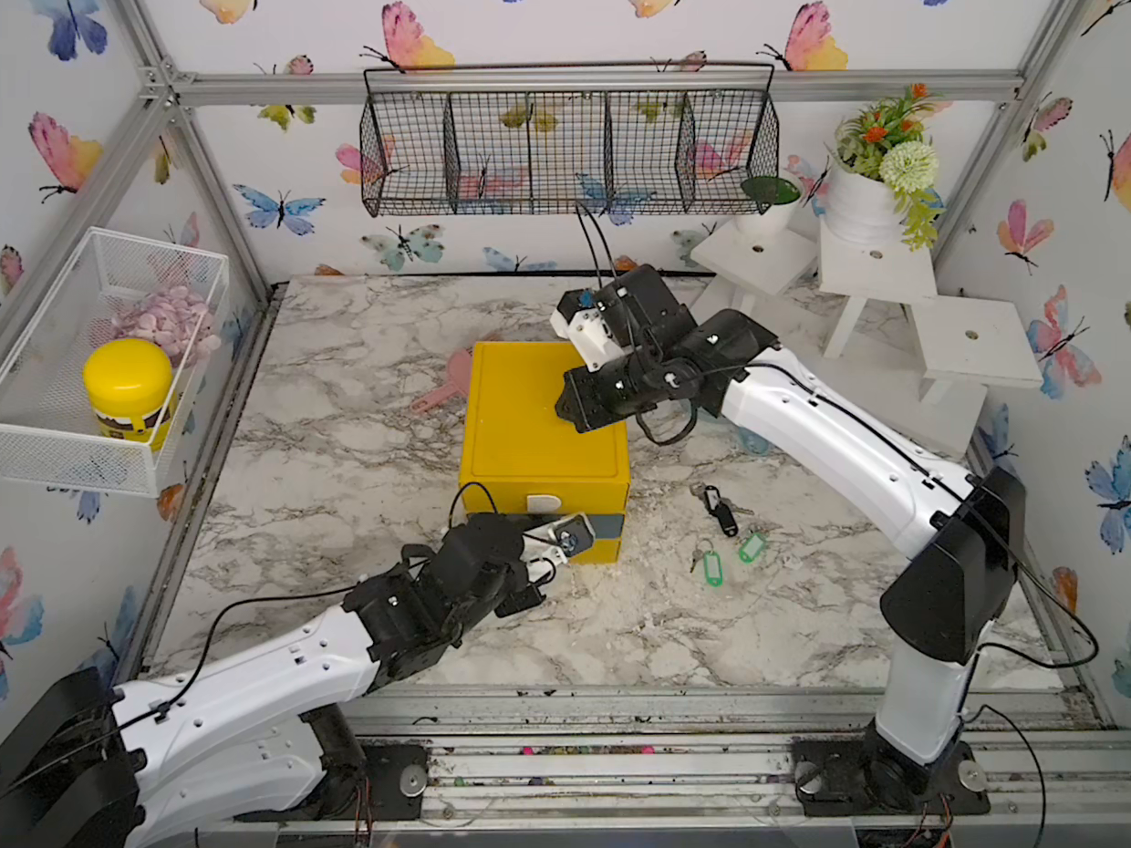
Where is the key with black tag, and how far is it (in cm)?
(725, 512), 96.0 cm
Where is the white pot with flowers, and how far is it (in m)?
(883, 186), 0.866 m
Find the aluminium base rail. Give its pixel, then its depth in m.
(498, 760), 0.778 m
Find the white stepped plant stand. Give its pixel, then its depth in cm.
(854, 274), 94.0 cm
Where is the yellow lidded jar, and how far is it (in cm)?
(129, 384), 64.2 cm
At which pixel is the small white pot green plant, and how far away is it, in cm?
(769, 199), 103.6 cm
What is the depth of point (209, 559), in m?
0.922
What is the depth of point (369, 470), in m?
1.009
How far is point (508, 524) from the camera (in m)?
0.642
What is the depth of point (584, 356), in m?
0.717
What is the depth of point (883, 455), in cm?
49.8
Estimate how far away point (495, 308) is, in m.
1.212
